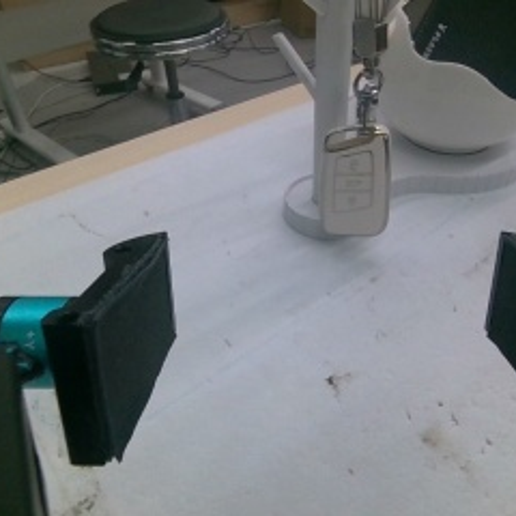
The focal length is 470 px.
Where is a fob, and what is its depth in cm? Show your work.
Position in the image: (355, 158)
Edge pixels: (354, 127), (354, 235)
Span in the image = 235 - 127 = 108 px
True span: about 6.4 cm
Distance from the camera = focal length * true span / span in the image = 470 * 6.4 / 108 = 27.9 cm
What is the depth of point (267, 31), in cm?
264.6
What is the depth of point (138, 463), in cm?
20.0
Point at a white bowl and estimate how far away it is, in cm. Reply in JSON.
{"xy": [443, 106], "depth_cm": 31.0}
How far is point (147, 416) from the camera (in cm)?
21.6
